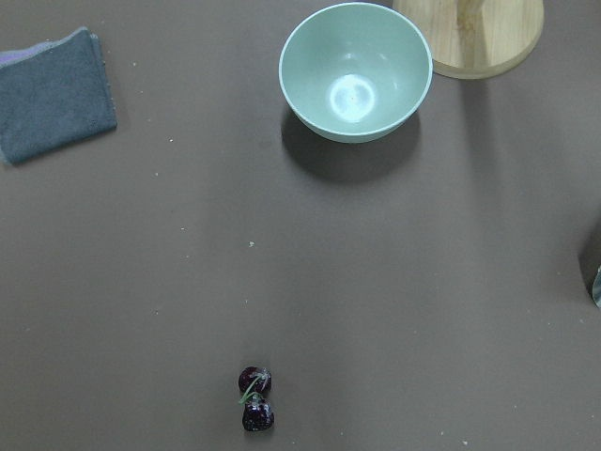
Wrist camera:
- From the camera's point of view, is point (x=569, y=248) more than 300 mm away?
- yes
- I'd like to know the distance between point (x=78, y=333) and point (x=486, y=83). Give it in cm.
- approximately 45.9 cm
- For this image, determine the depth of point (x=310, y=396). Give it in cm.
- approximately 37.2 cm
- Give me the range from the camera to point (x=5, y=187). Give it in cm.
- approximately 44.5 cm
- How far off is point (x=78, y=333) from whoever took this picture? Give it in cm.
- approximately 40.2 cm
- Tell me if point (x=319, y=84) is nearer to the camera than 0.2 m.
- no
